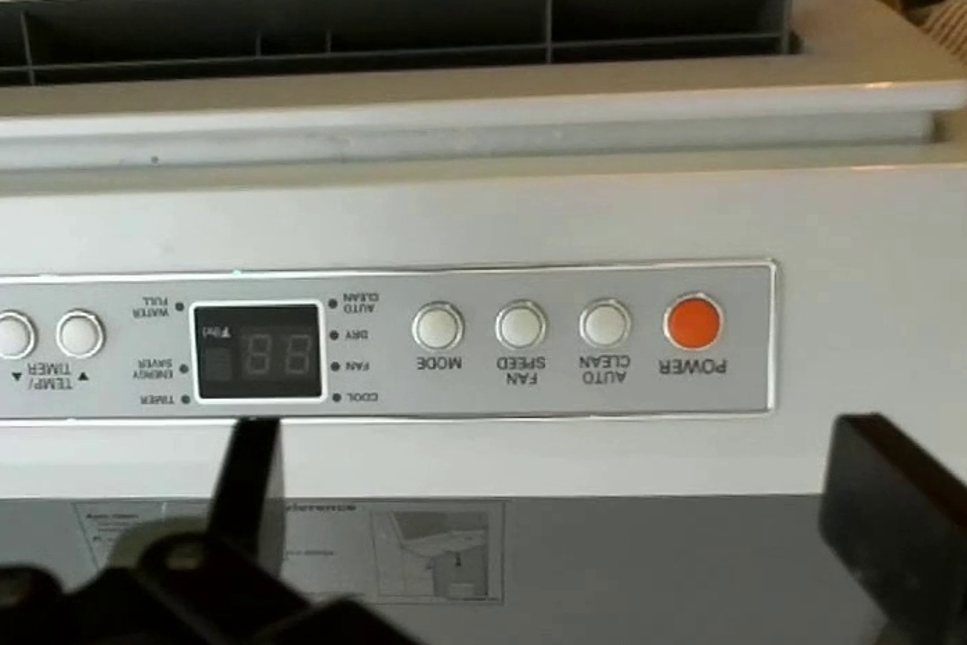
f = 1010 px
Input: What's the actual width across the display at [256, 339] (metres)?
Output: 0.041 m
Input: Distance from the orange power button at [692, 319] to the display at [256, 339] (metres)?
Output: 0.136 m
